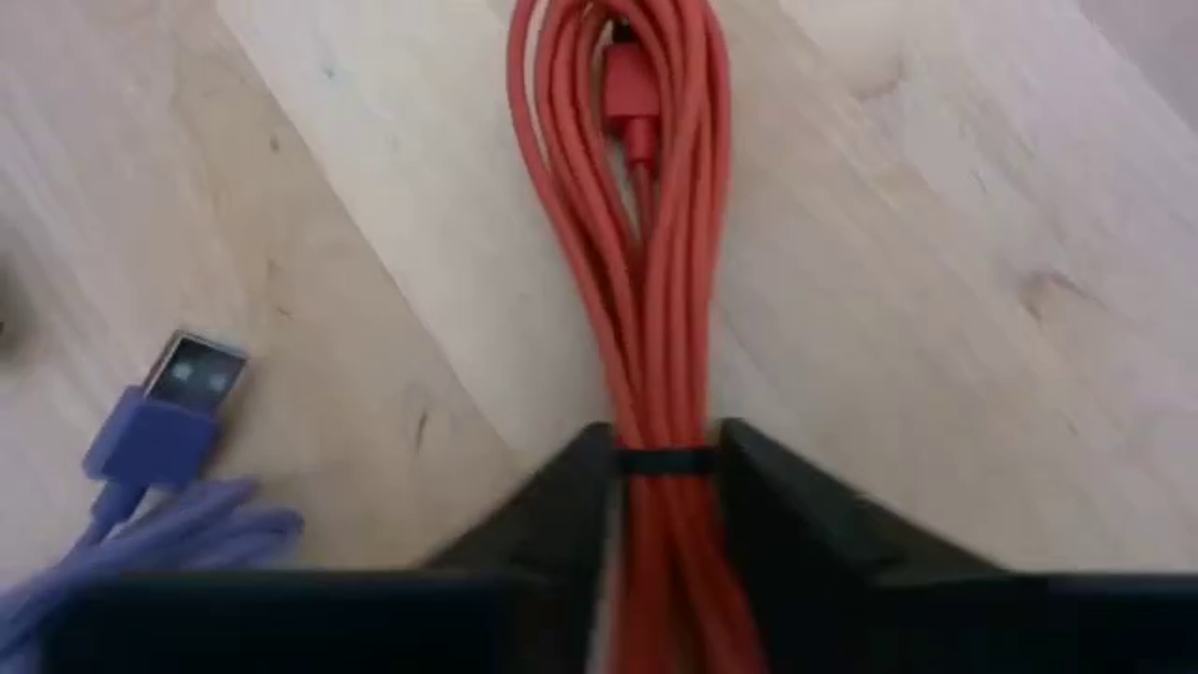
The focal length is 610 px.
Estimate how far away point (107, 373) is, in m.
0.109
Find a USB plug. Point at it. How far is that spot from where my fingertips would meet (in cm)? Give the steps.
Where the fingertips would meet: pixel (659, 444), depth ≈ 10.9 cm
USB plug: pixel (189, 382), depth ≈ 9.9 cm
Ahead = object depth - fingertip depth = 9.9 - 10.9 = -1.0 cm
Right of the fingertips ≈ -7.9 cm
Down from the fingertips ≈ -1.2 cm
Total distance = sqrt(ahead^2 + right^2 + down^2) = sqrt((-1.0)^2 + (-7.9)^2 + (-1.2)^2) = 8.1 cm
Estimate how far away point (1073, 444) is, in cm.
10.2
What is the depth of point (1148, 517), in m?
0.101
